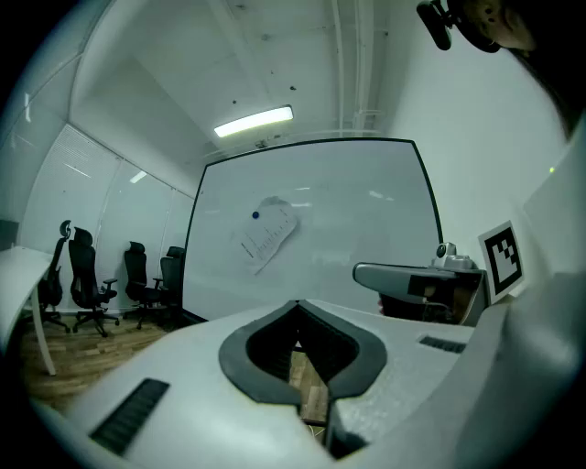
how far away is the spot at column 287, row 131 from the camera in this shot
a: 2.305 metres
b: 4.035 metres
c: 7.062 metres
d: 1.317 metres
a: 2.305 metres
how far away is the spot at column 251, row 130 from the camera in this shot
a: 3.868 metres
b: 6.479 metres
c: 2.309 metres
c: 2.309 metres
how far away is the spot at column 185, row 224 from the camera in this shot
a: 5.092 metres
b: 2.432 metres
b: 2.432 metres
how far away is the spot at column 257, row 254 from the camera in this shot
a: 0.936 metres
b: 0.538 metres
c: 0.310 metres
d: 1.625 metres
b: 0.538 metres
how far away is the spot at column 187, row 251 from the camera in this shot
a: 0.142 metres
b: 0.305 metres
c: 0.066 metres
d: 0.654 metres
d: 0.654 metres
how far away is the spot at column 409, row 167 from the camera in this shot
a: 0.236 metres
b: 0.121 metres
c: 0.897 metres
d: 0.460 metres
d: 0.460 metres
